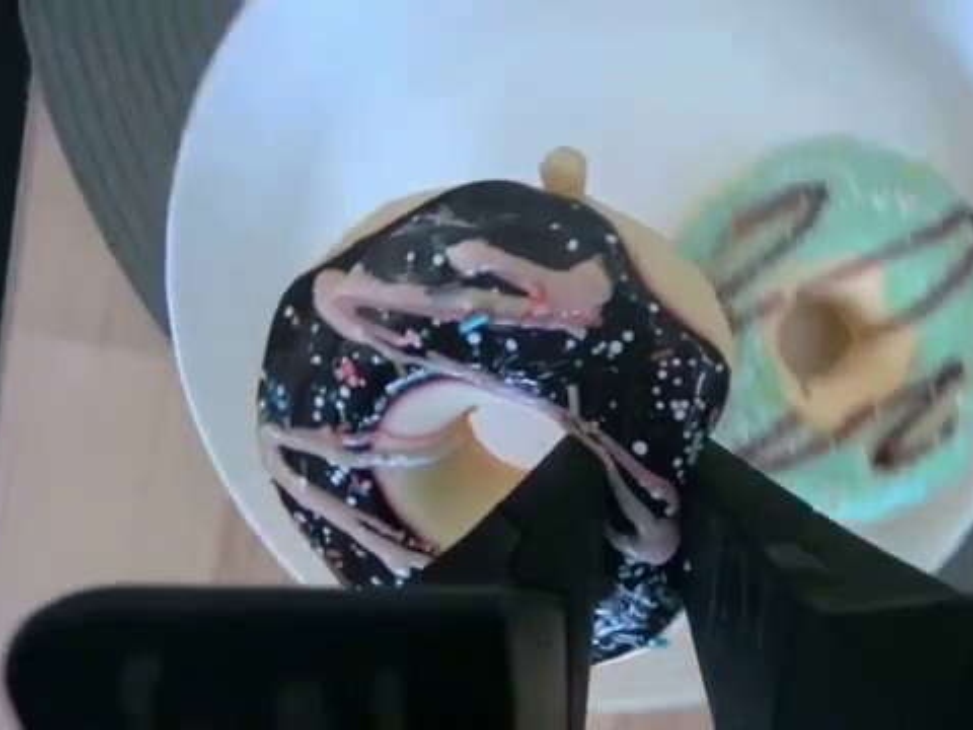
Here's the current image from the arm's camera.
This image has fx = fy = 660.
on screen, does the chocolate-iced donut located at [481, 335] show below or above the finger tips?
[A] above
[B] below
[A] above
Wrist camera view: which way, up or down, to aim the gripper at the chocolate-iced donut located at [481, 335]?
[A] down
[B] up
[B] up
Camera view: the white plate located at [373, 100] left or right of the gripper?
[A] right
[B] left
[B] left
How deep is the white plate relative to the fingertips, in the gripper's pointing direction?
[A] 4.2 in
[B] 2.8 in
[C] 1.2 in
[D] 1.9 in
[B] 2.8 in
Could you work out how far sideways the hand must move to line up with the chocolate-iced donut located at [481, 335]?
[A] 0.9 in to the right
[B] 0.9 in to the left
[B] 0.9 in to the left
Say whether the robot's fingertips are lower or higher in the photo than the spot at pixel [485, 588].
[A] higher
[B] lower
[A] higher
